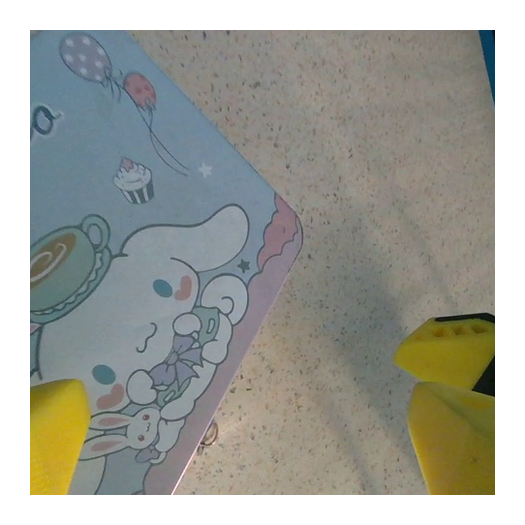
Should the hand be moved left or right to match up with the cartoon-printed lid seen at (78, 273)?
Left.
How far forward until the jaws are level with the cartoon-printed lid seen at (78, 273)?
3.8 cm.
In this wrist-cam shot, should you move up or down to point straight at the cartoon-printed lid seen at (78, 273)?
Up.
